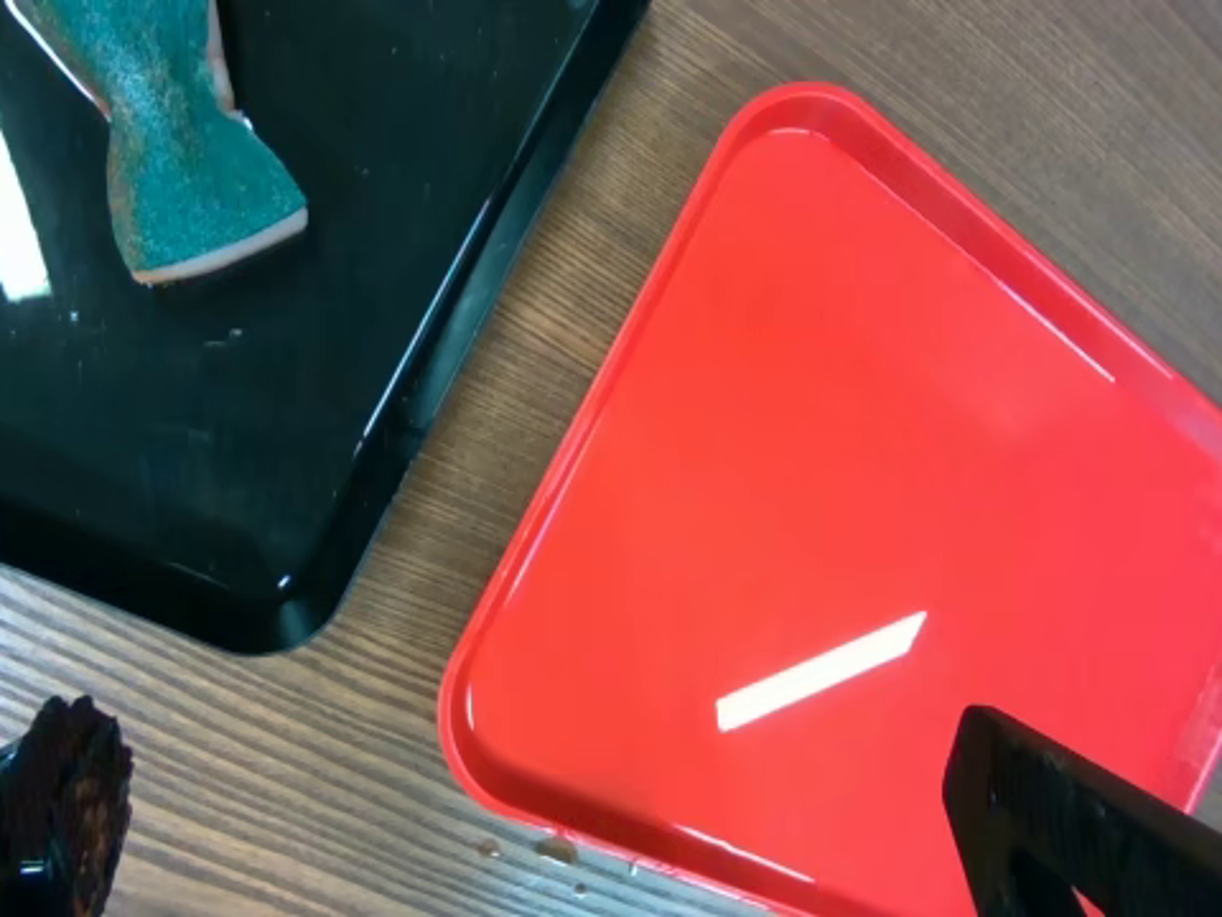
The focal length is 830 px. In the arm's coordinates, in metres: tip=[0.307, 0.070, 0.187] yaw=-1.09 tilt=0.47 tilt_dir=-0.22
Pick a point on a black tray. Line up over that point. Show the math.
Black tray: pixel (103, 436)
Spot straight below the gripper: (355, 502)
Gap right in the image ~ -0.077 m
Gap up in the image ~ 0.023 m
Image right, in the arm's axes = (cos(yaw), sin(yaw)) = (cos(-1.09), sin(-1.09)) = (0.462, -0.887)
Image up, in the arm's axes = (-sin(yaw), cos(yaw)) = (0.887, 0.462)
Move = gap right * image right + gap up * image up = -0.077 * (0.462, -0.887) + 0.023 * (0.887, 0.462) = (-0.015, 0.079) m
Goal = tip + move = (0.307, 0.070) + (-0.015, 0.079) = (0.292, 0.149) m
Length of the move = sqrt((-0.015)**2 + 0.079**2) = 0.080 m
Lined up already (within 0.02 m)? 0.080 >= 0.02, so no
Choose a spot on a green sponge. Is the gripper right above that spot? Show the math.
Green sponge: pixel (179, 154)
Spot straight below the gripper: (355, 502)
Gap right in the image ~ -0.049 m
Gap up in the image ~ 0.103 m
Image right, in the arm's axes = (cos(yaw), sin(yaw)) = (cos(-1.09), sin(-1.09)) = (0.462, -0.887)
Image up, in the arm's axes = (-sin(yaw), cos(yaw)) = (0.887, 0.462)
Move = gap right * image right + gap up * image up = -0.049 * (0.462, -0.887) + 0.103 * (0.887, 0.462) = (0.069, 0.091) m
Goal = tip + move = (0.307, 0.070) + (0.069, 0.091) = (0.376, 0.161) m
Length of the move = sqrt(0.069**2 + 0.091**2) = 0.114 m
Lined up (within 0.02 m)? 0.114 >= 0.02, so no
